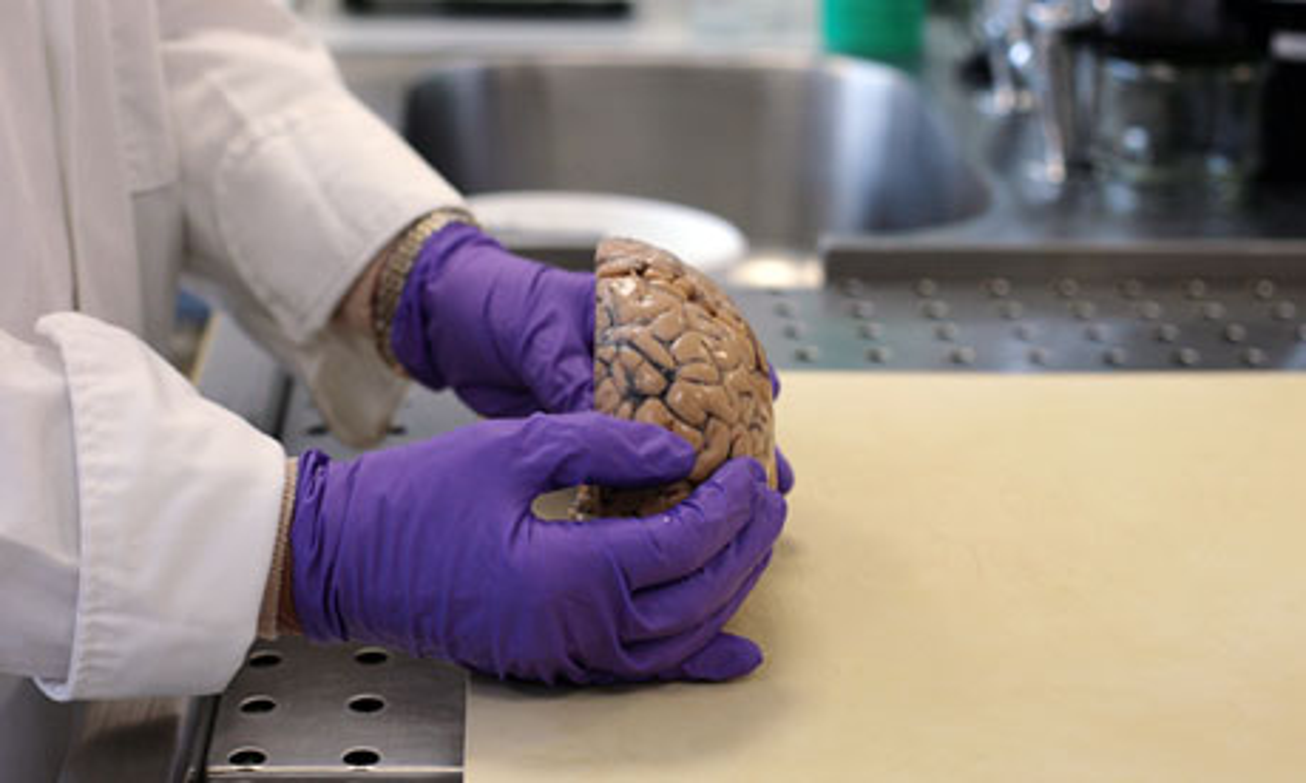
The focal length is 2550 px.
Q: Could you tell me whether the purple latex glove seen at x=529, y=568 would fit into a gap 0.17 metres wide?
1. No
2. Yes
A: 2.
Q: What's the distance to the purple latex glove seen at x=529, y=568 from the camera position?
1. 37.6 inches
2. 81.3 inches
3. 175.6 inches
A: 1.
